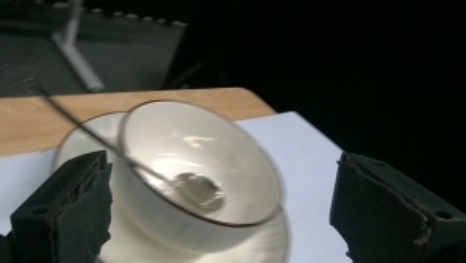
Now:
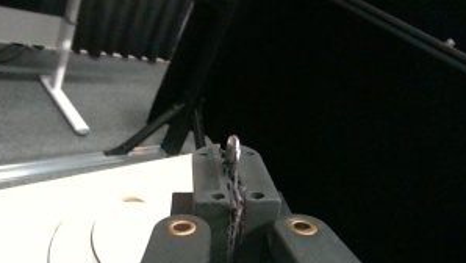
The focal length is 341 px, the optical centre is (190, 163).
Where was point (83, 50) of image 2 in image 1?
[96, 9]
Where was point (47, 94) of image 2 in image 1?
[58, 52]
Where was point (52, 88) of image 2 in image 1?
[63, 45]
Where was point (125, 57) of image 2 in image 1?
[141, 18]
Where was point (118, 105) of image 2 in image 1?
[133, 66]
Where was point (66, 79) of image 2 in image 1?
[78, 36]
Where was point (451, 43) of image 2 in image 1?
out of view
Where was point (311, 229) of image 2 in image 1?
on the gripper
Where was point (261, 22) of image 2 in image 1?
out of view
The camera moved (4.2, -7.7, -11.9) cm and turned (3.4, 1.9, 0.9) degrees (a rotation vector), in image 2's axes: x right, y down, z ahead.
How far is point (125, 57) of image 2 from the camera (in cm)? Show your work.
Match in image 1: (141, 18)
Lens distortion: small
With the camera's turn undone = (141, 18) rotated by (-3.4, -1.9, -0.9) degrees = (129, 41)
Shift in y = 41 − 57 = -16 px
Pixels from centre = 41 − 163 = -122 px
Depth = (focal length × move down − pixels from centre × move ahead) ÷ shift = (341 × (-7.7) − (-122) × (-11.9)) ÷ (-16) = (-2625.7 − 1451.8) ÷ (-16) = -4077.5 ÷ (-16) = 254.8 cm
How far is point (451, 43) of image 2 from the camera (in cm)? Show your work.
Match in image 1: out of view, so can't triangulate
Depth by eye ≈ 96.8 cm
